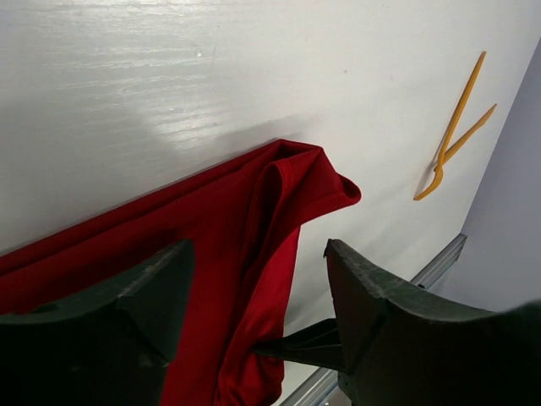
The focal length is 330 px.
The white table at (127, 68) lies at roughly 122 mm from the camera.
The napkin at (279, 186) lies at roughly 188 mm from the camera.
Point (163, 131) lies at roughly 143 mm from the camera.
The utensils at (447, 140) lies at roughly 384 mm from the camera.
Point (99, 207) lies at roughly 138 mm from the camera.
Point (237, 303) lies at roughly 226 mm from the camera.
